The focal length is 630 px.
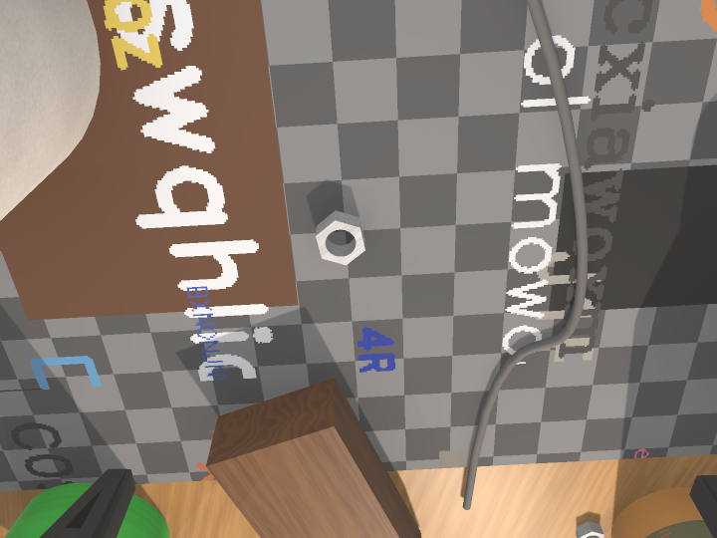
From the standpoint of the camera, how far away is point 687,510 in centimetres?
23.7

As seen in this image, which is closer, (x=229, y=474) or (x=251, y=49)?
(x=251, y=49)

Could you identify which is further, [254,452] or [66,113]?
[254,452]

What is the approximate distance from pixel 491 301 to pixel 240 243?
0.08 meters

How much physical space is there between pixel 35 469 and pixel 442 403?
0.15 m

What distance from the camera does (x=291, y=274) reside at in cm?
19.2

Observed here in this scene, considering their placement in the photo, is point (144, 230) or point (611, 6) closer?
point (611, 6)

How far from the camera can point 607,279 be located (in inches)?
7.69

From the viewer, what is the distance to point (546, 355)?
21.0cm

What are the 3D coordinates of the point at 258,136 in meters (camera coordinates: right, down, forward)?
(-0.027, -0.036, 0.170)

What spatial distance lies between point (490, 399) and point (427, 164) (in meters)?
0.09

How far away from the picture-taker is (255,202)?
0.590ft

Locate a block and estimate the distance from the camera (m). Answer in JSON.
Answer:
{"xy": [307, 469], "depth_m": 0.204}

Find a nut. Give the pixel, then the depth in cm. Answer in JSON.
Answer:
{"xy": [340, 251], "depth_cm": 18.4}

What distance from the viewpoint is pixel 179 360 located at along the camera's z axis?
20.9 centimetres

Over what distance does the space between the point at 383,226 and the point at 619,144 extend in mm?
69

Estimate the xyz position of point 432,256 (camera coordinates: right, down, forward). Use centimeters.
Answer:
(2.2, -0.4, 19.0)

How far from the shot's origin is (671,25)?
15.7cm

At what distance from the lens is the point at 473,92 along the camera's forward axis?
0.541 ft
